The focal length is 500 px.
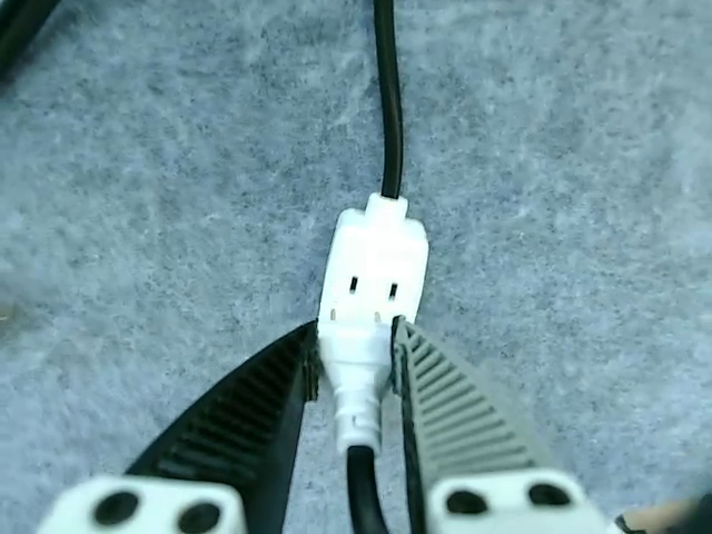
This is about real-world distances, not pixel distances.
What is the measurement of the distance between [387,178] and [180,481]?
10.0 centimetres

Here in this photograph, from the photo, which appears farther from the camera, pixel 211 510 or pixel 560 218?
pixel 560 218

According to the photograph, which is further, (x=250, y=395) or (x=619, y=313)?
(x=619, y=313)

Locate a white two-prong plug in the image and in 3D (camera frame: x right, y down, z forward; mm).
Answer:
(356, 383), at (0, 29, 127)

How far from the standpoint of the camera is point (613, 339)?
7.08 inches

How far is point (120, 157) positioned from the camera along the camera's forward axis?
155mm

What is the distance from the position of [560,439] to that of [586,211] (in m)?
0.100

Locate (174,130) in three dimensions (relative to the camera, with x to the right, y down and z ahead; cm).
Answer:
(-5.4, -4.0, 15.0)

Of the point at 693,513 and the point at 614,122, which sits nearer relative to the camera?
the point at 614,122

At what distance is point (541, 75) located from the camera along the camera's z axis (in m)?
0.138

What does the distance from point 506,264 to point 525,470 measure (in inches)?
3.77

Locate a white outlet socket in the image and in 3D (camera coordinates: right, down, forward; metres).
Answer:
(376,267), at (0.006, 0.000, 0.146)

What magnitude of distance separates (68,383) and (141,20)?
0.465ft

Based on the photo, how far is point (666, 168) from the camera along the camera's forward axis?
149 mm

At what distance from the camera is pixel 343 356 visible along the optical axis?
13.2 cm

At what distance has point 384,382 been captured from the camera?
12.9 centimetres

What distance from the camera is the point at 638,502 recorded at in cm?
22.0

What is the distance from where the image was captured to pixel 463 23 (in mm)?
133

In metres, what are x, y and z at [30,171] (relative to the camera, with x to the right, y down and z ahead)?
(-0.102, -0.030, 0.158)
